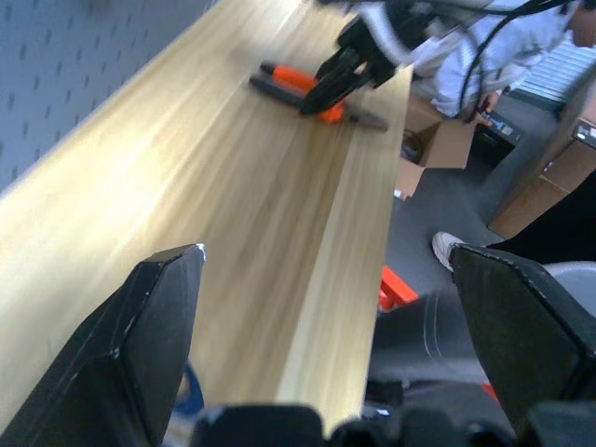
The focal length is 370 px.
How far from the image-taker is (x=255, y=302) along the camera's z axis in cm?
25.8

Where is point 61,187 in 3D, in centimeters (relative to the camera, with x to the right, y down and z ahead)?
(-17.6, -2.8, 27.2)

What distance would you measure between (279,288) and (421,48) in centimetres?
22.1

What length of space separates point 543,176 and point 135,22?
111.5 centimetres

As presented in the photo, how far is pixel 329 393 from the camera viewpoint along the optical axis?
233 mm

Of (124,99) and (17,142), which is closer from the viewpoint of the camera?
(17,142)

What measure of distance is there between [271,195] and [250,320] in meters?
0.112

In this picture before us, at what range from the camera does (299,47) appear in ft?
1.508

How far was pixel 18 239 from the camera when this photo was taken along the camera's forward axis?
0.793 ft

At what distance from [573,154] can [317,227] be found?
3.350 feet

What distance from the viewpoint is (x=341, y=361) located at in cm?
24.7

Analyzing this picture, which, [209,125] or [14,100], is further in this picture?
[209,125]

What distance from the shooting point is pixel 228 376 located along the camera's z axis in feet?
0.744

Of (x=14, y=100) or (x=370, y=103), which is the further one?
(x=370, y=103)

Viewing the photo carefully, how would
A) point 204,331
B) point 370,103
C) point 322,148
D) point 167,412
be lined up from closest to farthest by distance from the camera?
point 167,412 → point 204,331 → point 322,148 → point 370,103

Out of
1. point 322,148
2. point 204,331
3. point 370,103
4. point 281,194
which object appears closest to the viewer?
point 204,331

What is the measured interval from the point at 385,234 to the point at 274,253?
0.101 meters

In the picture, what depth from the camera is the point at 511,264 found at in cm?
7.9

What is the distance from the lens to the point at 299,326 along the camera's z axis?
0.836 ft

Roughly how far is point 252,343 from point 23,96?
228 mm

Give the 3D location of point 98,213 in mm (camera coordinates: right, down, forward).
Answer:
(-146, -9, 267)

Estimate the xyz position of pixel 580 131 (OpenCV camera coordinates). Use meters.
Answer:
(0.777, -0.258, 0.990)

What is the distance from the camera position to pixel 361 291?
0.920 ft
